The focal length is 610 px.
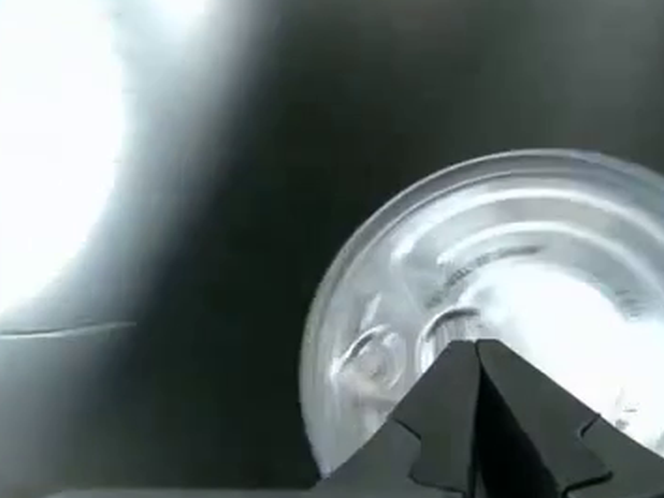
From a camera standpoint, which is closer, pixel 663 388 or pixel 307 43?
pixel 663 388

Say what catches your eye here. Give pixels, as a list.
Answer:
- silver can (548, 326)

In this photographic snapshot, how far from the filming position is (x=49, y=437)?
16.7cm

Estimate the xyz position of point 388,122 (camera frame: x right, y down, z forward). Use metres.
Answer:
(0.017, -0.037, 0.179)

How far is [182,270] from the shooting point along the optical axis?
17.9 centimetres

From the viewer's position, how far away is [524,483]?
0.227ft

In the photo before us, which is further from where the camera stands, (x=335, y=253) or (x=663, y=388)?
(x=335, y=253)

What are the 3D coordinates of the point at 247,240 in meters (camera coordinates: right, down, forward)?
(-0.023, -0.002, 0.176)

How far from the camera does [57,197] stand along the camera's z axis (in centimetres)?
20.8

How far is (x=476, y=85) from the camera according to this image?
0.175m

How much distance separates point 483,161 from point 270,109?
7.3cm

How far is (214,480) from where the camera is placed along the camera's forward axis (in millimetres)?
147

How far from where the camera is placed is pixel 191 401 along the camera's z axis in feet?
0.525

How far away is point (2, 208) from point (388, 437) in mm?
186

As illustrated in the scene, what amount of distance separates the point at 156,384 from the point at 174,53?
0.119 m

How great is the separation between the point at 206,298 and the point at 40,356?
0.050 metres

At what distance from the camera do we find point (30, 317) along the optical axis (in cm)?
18.7

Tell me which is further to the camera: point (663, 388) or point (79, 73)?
point (79, 73)
